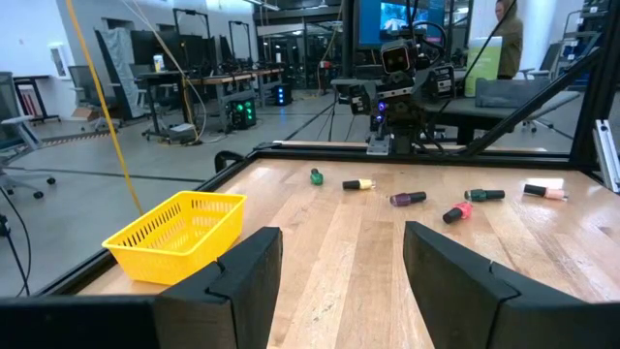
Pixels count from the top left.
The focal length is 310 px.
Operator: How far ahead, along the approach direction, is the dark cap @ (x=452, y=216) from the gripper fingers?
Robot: 0.318 m in the pointing direction.
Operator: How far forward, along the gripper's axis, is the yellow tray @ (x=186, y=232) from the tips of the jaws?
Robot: 0.311 m from the fingertips.
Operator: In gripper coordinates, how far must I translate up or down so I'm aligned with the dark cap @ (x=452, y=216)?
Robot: Go 0.156 m down.
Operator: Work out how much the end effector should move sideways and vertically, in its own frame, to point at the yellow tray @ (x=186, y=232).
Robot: Move 0.198 m left and 0.178 m down.
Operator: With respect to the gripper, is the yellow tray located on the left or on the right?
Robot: Left for the yellow tray.
